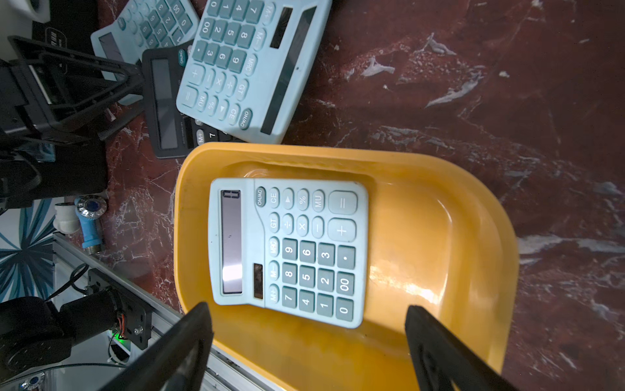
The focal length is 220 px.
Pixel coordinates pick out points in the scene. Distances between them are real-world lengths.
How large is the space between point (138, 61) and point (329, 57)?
0.863 feet

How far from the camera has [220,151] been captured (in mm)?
183

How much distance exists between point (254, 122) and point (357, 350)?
0.20 metres

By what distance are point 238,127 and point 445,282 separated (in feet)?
0.69

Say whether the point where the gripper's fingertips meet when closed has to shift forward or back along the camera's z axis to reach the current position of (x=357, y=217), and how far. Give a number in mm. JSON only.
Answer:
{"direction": "forward", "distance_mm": 82}

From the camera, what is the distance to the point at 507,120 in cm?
14.7

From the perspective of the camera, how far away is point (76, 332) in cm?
32.8

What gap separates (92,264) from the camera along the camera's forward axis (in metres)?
0.44

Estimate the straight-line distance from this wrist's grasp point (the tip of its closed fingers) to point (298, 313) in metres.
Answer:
0.12

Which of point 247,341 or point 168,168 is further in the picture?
point 168,168

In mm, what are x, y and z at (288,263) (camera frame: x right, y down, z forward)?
(-17, 60, 200)

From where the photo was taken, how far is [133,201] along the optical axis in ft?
1.19

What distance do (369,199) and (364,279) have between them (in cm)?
6.2

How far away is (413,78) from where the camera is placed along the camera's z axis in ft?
0.56

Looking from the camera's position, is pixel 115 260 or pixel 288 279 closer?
pixel 288 279

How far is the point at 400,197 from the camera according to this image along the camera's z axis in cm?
17.5

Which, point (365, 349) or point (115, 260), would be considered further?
point (115, 260)

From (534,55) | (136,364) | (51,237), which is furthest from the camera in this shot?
(51,237)

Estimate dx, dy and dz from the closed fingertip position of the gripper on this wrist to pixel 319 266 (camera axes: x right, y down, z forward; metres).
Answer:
(0.010, 0.010, 0.096)

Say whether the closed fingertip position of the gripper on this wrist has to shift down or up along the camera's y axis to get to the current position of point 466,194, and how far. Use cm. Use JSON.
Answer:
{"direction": "up", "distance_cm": 5.0}

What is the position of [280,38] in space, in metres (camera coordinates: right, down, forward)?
(-0.024, -0.124, 0.191)

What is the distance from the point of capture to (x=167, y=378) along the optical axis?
0.07 metres

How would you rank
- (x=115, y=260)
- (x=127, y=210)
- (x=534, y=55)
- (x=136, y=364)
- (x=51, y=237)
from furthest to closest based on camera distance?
1. (x=51, y=237)
2. (x=115, y=260)
3. (x=127, y=210)
4. (x=534, y=55)
5. (x=136, y=364)

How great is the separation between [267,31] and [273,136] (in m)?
0.09

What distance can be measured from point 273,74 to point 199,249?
0.556 feet

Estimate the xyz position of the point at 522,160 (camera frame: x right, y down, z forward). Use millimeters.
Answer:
(143, -20, 145)

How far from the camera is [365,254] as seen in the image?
0.18 m
